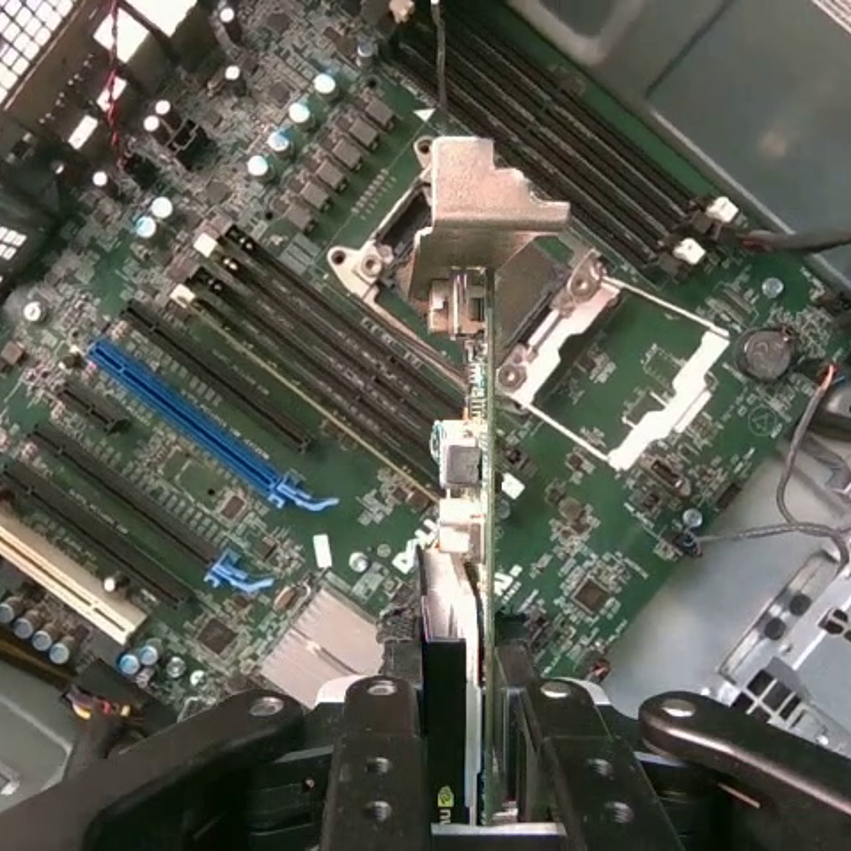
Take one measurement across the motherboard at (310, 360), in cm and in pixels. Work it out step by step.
Actual size ~ 28.6 cm
Opposite edges: (85, 188), (639, 611)
Size in the image = sqrt((639 - 85)**2 + (611 - 188)**2) = 697 px
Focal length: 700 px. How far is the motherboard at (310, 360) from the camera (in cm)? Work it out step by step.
Depth = focal length * actual size / size in the image = 700 * 28.6 / 697 = 28.7 cm
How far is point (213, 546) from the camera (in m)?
0.29
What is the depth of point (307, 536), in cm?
28.9
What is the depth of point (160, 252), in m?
0.28
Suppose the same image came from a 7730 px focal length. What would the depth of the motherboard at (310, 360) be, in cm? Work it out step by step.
Depth = focal length * actual size / size in the image = 7730 * 28.6 / 697 = 317.2 cm
